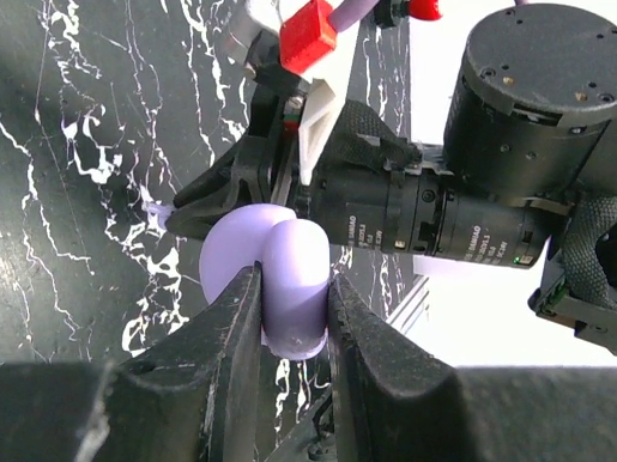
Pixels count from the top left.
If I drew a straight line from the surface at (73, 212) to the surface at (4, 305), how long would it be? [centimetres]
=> 6.0
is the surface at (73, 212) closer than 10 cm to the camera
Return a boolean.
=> False
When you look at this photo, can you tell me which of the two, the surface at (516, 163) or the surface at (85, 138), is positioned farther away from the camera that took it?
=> surface at (85, 138)
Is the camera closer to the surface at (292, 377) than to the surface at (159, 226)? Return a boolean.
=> False
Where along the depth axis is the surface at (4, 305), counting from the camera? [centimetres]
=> 23.6
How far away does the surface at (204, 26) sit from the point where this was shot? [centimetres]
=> 33.0
